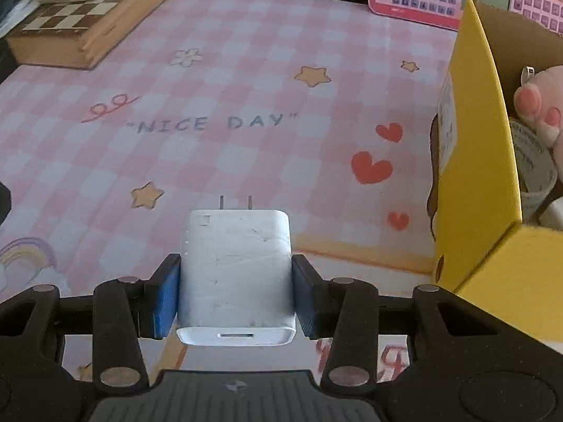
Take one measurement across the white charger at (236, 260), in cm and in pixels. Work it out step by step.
True span ≈ 5.0 cm
Edge pixels: (236, 209), (236, 347)
Span in pixels = 347 − 209 = 138 px
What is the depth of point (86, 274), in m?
0.27
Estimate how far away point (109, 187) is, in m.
0.32
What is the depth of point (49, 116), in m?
0.39
